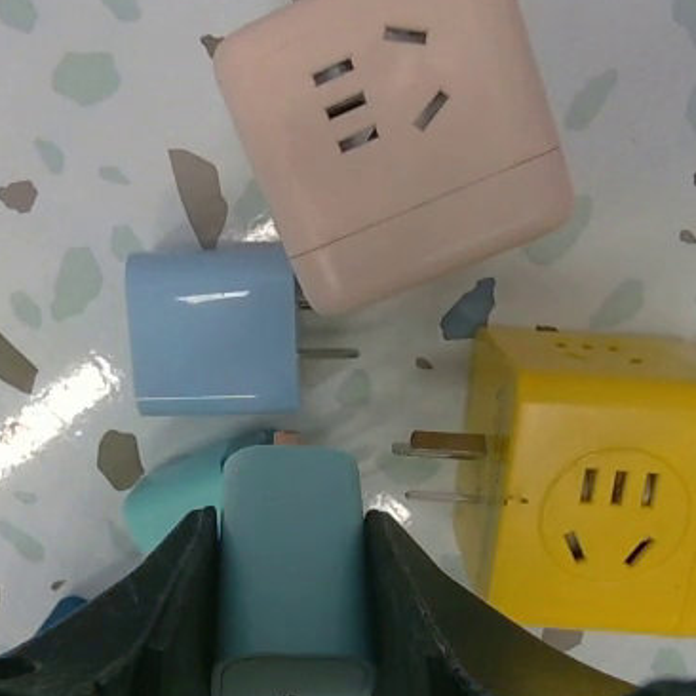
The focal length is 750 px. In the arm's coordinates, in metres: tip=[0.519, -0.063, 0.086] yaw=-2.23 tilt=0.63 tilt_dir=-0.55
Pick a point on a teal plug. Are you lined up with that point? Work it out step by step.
Teal plug: at (295, 658)
Where the gripper would land if lowered straight down: (293, 531)
Gap right in the picture ≈ 0.004 m
Gap up in the picture ≈ -0.008 m
Picture right, in the arm's axes = (cos(yaw), sin(yaw)) = (cos(-2.23), sin(-2.23)) = (-0.612, -0.790)
Picture up, in the arm's axes = (-sin(yaw), cos(yaw)) = (0.790, -0.612)
Move = gap right * picture right + gap up * picture up = 0.004 * (-0.612, -0.790) + (-0.008) * (0.790, -0.612) = (-0.009, 0.002) m
Target = tip + move = (0.519, -0.063) + (-0.009, 0.002) = (0.510, -0.061) m
Length of the move = sqrt((-0.009)^2 + 0.002^2) = 0.009 m
Lined up (within 0.02 m)? 0.009 < 0.02, so yes
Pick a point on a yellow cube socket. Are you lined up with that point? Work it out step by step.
Yellow cube socket: at (620, 497)
Where the gripper would land if lowered straight down: (293, 531)
Gap right in the picture ≈ 0.067 m
Gap up in the picture ≈ 0.005 m
Picture right, in the arm's axes = (cos(yaw), sin(yaw)) = (cos(-2.23), sin(-2.23)) = (-0.612, -0.790)
Picture up, in the arm's axes = (-sin(yaw), cos(yaw)) = (0.790, -0.612)
Move = gap right * picture right + gap up * picture up = 0.067 * (-0.612, -0.790) + 0.005 * (0.790, -0.612) = (-0.037, -0.056) m
Target = tip + move = (0.519, -0.063) + (-0.037, -0.056) = (0.482, -0.119) m
Length of the move = sqrt((-0.037)^2 + (-0.056)^2) = 0.067 m
Lined up (within 0.02 m)? 0.067 >= 0.02, so no
